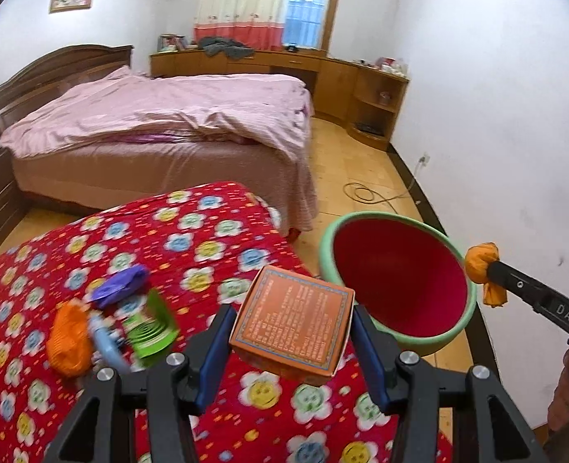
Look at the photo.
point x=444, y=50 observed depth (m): 1.21
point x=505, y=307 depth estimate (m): 0.67
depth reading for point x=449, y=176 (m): 1.24
